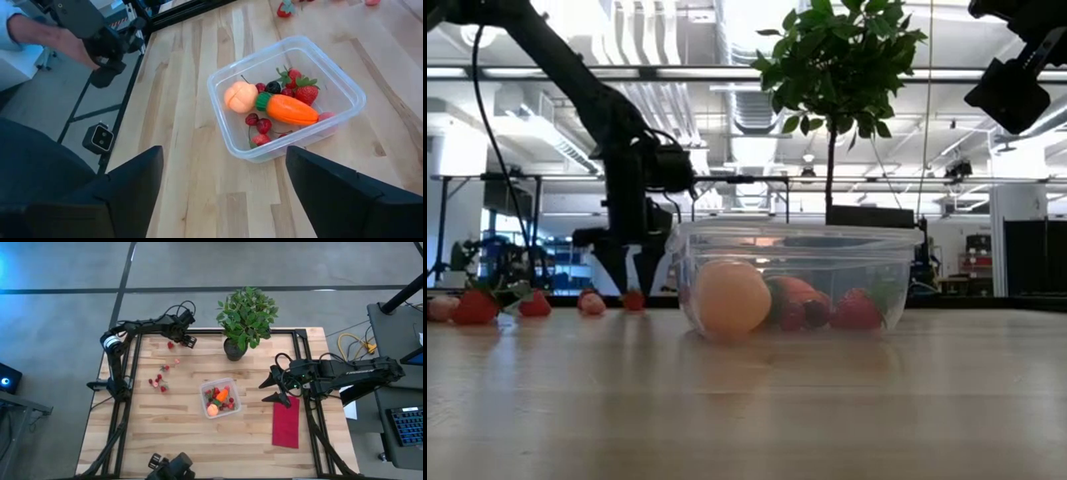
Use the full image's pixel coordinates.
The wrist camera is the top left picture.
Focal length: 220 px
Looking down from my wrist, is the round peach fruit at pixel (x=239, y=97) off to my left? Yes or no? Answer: no
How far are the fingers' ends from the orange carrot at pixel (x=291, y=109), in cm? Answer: 21.6 cm
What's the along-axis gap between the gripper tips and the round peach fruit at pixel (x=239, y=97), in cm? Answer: 23.2 cm
